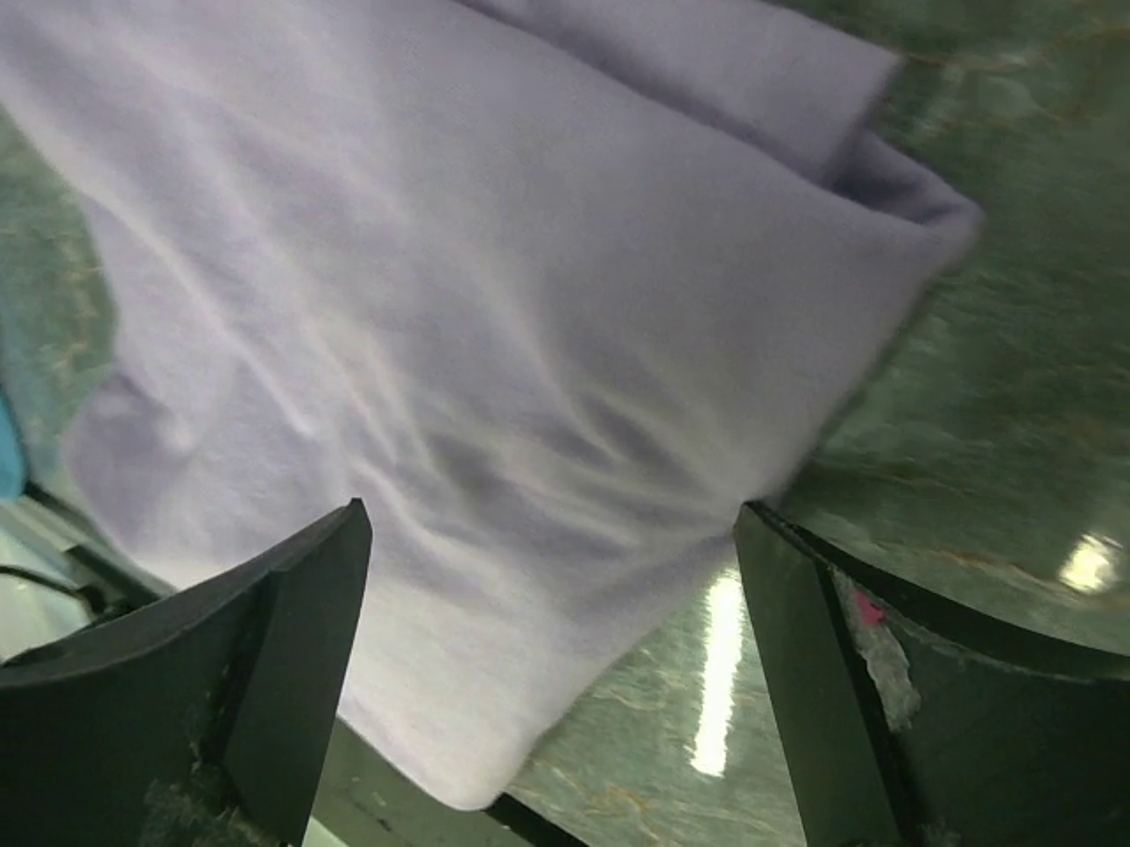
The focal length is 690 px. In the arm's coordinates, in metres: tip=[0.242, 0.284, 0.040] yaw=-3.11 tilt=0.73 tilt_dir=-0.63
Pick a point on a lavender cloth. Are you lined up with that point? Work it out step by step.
Lavender cloth: pixel (539, 277)
Where the gripper would land if lowered vertically: (581, 499)
Error right in the picture: about -0.006 m
Error up in the picture: about 0.051 m
Picture right, in the arm's axes = (cos(yaw), sin(yaw)) = (cos(-3.11), sin(-3.11)) = (-1.000, -0.032)
Picture up, in the arm's axes = (-sin(yaw), cos(yaw)) = (0.032, -1.000)
Move = error right * picture right + error up * picture up = -0.006 * (-1.000, -0.032) + 0.051 * (0.032, -1.000) = (0.008, -0.051) m
Goal = tip + move = (0.242, 0.284) + (0.008, -0.051) = (0.250, 0.233) m
Length of the move = sqrt(0.008^2 + (-0.051)^2) = 0.052 m
Lined up (within 0.02 m)? 0.052 >= 0.02, so no
